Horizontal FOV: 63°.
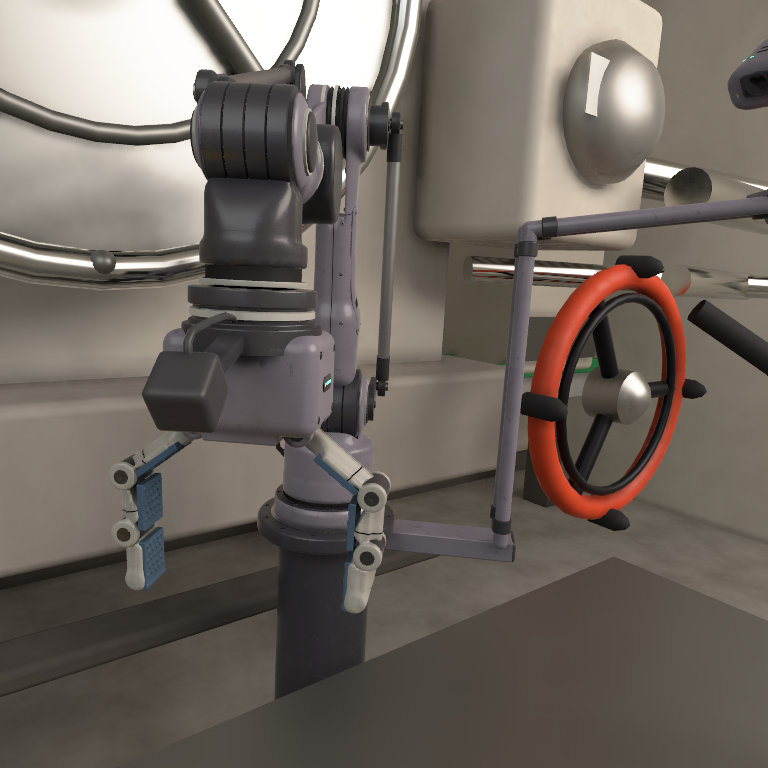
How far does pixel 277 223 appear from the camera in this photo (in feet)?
0.947

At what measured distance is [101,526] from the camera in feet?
2.982

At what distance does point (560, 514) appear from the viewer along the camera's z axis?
3328 millimetres

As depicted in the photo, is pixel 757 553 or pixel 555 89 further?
pixel 757 553

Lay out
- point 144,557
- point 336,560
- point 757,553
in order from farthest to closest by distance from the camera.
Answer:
point 757,553, point 336,560, point 144,557

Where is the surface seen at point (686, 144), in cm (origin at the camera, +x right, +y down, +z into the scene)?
(157.8, -124.9, 326.5)

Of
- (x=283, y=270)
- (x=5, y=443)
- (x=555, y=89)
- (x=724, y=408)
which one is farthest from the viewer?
(x=724, y=408)

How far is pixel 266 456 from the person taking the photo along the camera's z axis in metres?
1.062

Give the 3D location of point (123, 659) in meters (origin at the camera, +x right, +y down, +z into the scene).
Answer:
(-0.793, 0.839, 1.906)

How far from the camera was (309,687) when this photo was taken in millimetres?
664

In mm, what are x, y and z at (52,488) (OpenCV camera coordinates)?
(-455, 143, 859)

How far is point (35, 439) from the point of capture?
835mm

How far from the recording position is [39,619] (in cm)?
209.1

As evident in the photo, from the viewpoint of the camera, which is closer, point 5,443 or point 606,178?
point 5,443

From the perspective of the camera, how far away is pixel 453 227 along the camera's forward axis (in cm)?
130.2

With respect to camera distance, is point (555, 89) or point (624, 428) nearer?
point (555, 89)

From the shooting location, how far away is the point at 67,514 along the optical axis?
0.877m

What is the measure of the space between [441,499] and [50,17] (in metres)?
3.009

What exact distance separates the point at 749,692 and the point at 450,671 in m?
0.333

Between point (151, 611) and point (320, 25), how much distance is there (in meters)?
0.877

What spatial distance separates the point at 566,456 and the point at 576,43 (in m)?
0.764

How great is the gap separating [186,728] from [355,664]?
1128 mm

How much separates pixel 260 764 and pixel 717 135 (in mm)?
3520
